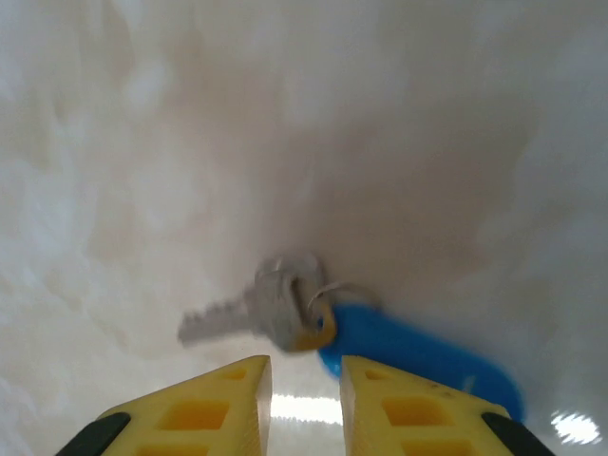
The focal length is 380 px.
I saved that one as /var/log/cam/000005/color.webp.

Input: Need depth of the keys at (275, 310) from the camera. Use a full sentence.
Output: The estimated depth of the keys at (275, 310) from the camera is 10.1 cm.
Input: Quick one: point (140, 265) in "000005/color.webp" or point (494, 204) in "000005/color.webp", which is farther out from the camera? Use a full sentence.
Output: Of point (494, 204) in "000005/color.webp" and point (140, 265) in "000005/color.webp", the more remote from the camera is point (140, 265) in "000005/color.webp".
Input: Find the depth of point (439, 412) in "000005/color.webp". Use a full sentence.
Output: By my estimate, point (439, 412) in "000005/color.webp" is 6.7 cm from the camera.
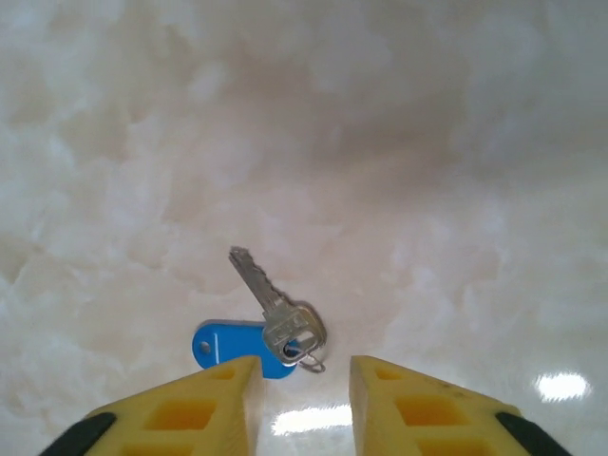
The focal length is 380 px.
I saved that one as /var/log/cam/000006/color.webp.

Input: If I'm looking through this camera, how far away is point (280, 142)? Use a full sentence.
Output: Point (280, 142) has a depth from the camera of 14.2 cm.
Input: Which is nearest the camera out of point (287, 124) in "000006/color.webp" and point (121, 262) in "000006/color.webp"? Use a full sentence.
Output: Between point (287, 124) in "000006/color.webp" and point (121, 262) in "000006/color.webp", the one closer to the camera is point (287, 124) in "000006/color.webp".
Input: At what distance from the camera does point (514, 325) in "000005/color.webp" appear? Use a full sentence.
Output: Measured from the camera, point (514, 325) in "000005/color.webp" is 8.1 cm away.
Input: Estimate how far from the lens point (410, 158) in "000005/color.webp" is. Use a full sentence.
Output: Along the camera's viewing axis, point (410, 158) in "000005/color.webp" is 8.2 cm out.
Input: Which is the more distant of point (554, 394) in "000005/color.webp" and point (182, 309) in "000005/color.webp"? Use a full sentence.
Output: Between point (554, 394) in "000005/color.webp" and point (182, 309) in "000005/color.webp", the more distant from the lens is point (182, 309) in "000005/color.webp".
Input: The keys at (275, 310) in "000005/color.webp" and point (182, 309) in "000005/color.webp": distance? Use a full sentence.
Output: In the real scene, the keys at (275, 310) in "000005/color.webp" and point (182, 309) in "000005/color.webp" are separated by 3.2 cm, point to point.
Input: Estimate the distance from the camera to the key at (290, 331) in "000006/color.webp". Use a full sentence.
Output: The camera is separated from the key at (290, 331) in "000006/color.webp" by 15.6 cm.
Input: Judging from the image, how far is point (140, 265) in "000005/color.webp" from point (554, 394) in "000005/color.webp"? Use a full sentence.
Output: Point (554, 394) in "000005/color.webp" lies at a distance from point (140, 265) in "000005/color.webp" of about 11.4 cm.
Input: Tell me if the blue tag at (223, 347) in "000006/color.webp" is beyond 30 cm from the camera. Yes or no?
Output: no
